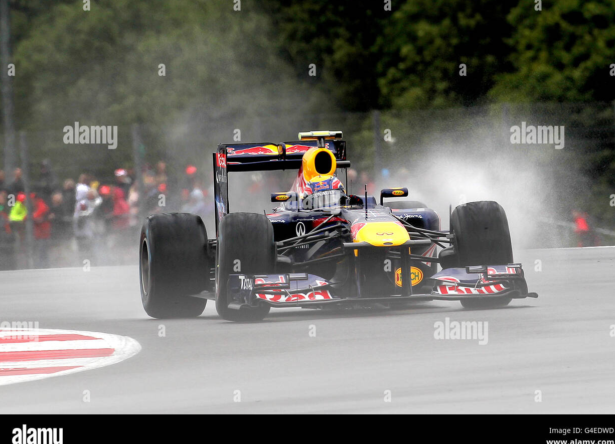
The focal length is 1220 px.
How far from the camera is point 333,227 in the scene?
1164 cm

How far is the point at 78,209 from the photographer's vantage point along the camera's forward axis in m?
21.3

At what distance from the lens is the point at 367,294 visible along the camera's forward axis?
36.9 feet

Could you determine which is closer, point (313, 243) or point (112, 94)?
point (313, 243)

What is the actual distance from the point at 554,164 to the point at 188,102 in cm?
1738

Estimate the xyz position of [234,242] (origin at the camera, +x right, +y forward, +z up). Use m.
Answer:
(-0.67, 11.10, -0.19)

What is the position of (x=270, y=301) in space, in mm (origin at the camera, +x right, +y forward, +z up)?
(-340, 11071, -726)

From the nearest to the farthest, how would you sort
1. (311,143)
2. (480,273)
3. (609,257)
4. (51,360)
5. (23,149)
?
(51,360)
(480,273)
(311,143)
(609,257)
(23,149)

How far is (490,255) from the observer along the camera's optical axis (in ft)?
38.3

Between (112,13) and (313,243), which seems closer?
(313,243)

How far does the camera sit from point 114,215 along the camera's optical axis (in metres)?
21.2

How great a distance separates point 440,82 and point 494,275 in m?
23.4

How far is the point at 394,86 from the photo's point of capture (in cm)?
3543

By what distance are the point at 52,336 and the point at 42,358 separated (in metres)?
1.57

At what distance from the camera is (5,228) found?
70.0ft

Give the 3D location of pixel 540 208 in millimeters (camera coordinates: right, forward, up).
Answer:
(4129, 21576, 241)

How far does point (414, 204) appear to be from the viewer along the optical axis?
13.6 m

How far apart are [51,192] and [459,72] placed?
16.5m

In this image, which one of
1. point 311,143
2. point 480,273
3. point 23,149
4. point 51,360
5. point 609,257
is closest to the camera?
point 51,360

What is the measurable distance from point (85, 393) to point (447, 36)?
28843 millimetres

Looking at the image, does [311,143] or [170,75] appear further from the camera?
[170,75]

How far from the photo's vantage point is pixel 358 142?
2212 centimetres
